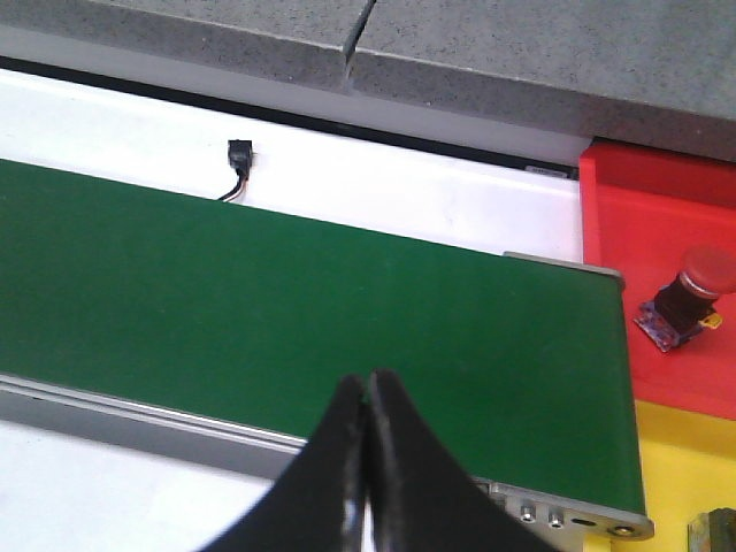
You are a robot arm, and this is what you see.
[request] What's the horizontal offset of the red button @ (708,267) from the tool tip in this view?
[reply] right 216 mm
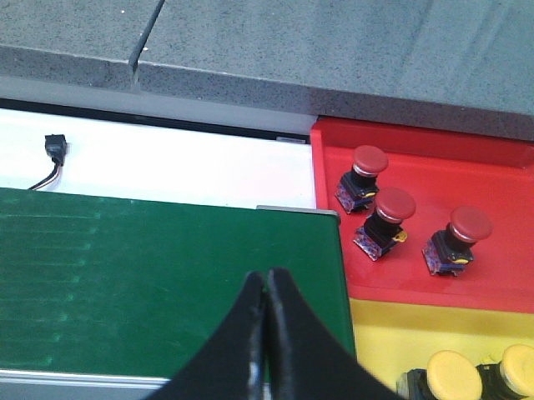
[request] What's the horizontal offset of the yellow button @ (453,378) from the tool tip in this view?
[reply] right 125 mm
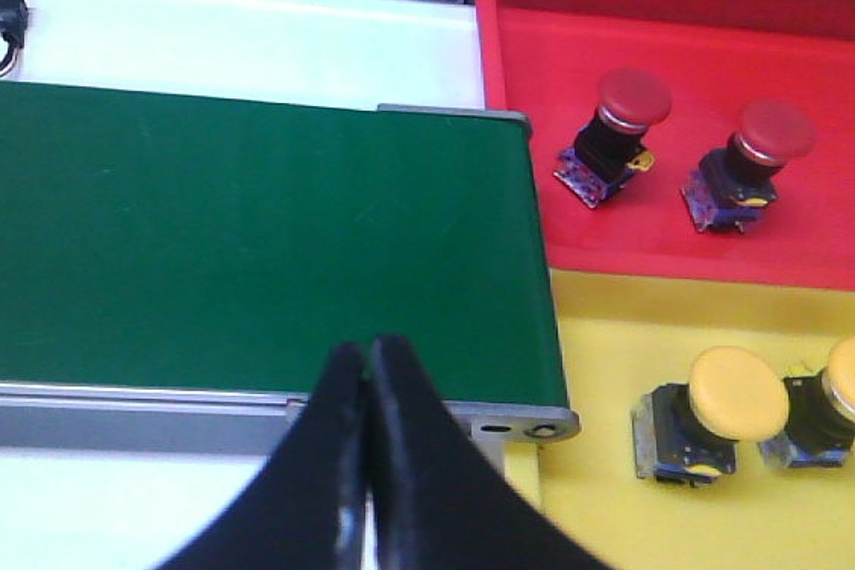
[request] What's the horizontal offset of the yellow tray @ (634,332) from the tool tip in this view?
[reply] right 133 mm
